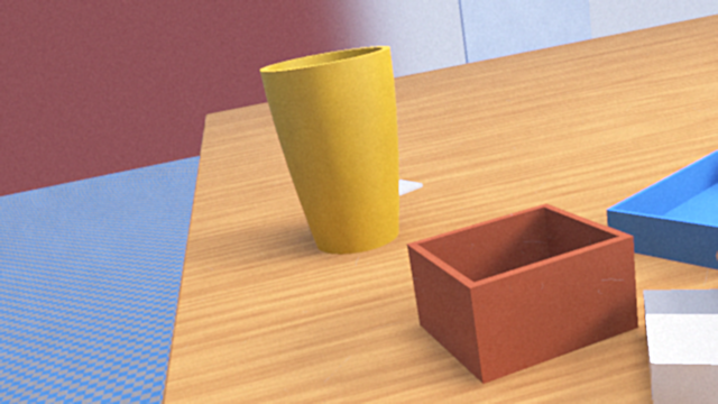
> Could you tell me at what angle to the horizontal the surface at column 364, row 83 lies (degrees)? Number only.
88
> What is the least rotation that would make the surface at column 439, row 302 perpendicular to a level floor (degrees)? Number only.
0
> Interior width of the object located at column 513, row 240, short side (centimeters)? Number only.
5.1
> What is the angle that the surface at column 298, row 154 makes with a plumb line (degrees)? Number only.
6
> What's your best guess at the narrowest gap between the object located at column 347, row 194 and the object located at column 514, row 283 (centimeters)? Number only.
9.7
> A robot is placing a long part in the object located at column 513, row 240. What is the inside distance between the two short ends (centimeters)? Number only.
6.3
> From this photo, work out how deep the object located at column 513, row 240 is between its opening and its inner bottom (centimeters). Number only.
3.6
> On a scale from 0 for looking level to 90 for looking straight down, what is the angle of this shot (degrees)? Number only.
16
